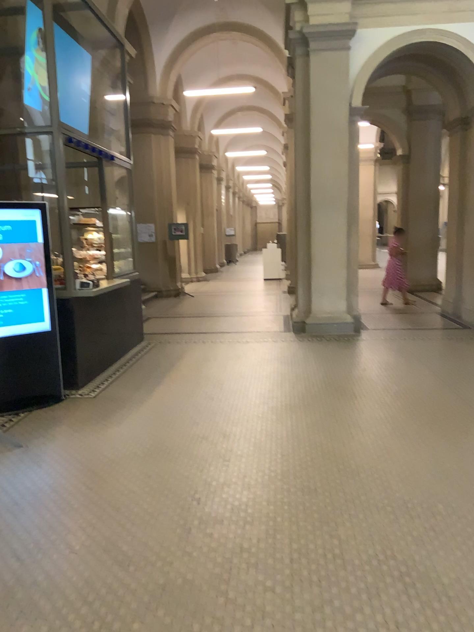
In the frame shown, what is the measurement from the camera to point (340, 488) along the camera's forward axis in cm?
305

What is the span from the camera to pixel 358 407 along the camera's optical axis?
174 inches

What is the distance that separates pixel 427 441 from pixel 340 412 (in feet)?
2.63

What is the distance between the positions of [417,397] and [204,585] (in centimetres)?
293

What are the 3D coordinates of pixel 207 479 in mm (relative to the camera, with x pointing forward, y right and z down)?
(3229, -188, 1011)

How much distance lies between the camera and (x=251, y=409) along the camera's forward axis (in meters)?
4.47

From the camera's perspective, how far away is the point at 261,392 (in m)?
4.91

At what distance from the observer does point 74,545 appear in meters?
2.57

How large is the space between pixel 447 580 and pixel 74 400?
11.8 ft

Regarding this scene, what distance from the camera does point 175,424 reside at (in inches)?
164

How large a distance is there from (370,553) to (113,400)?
2.99 metres

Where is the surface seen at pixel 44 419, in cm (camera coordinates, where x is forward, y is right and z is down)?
(439, -161, 88)

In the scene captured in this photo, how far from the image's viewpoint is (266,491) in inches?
120

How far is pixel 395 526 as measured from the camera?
8.72 feet

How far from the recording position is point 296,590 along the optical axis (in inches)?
86.7

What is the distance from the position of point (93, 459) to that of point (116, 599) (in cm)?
147

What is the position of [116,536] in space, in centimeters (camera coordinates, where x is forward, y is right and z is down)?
(264, -61, 111)
